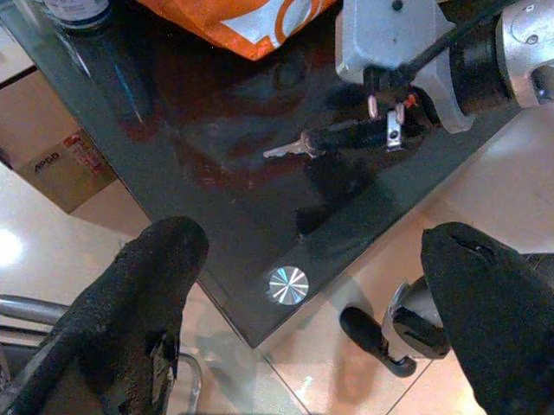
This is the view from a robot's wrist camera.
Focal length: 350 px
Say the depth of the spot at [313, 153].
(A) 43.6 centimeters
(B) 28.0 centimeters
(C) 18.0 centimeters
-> (B)
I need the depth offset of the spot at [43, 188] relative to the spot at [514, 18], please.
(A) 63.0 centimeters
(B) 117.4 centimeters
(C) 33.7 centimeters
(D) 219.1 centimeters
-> (A)
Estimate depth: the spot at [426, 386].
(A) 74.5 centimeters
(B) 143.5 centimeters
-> (A)
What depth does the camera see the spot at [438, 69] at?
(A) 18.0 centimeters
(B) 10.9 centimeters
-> (A)
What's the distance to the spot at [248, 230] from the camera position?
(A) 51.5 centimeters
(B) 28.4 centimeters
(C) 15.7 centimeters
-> (B)
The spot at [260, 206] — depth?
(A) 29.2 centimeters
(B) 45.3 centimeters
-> (A)
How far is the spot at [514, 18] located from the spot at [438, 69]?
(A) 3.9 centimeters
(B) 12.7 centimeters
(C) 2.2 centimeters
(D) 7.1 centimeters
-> (A)
